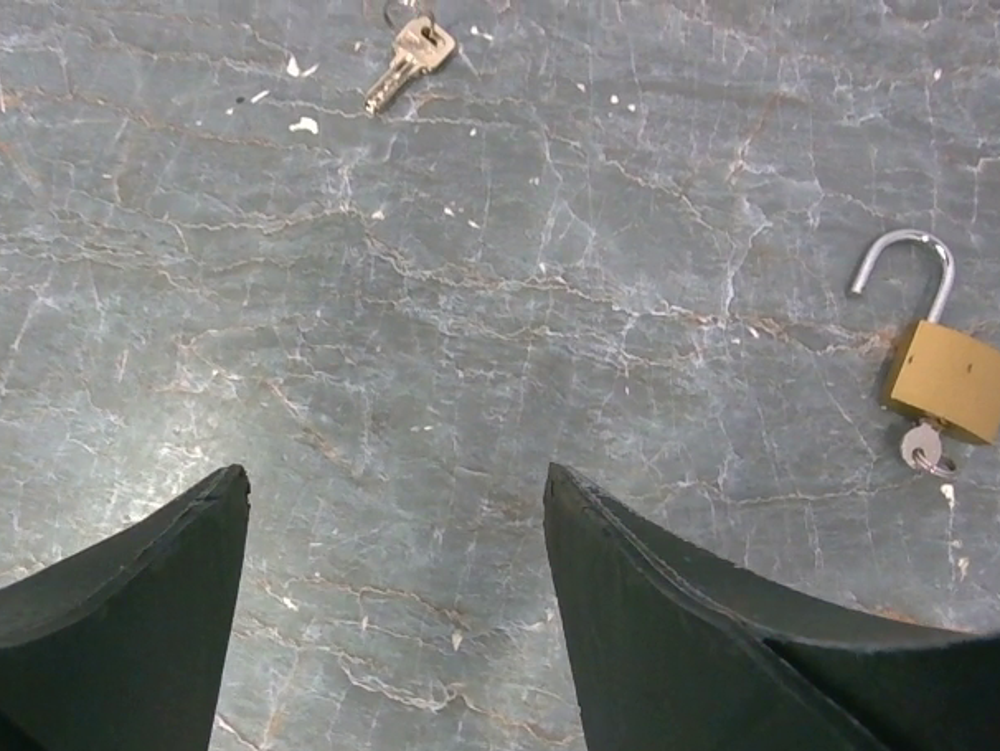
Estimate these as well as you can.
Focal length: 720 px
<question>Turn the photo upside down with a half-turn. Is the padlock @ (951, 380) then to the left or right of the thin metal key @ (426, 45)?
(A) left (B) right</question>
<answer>A</answer>
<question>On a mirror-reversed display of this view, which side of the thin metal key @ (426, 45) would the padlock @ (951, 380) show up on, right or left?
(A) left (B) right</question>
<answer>A</answer>
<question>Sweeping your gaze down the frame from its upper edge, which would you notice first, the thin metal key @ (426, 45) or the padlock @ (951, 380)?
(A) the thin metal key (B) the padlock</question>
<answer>A</answer>
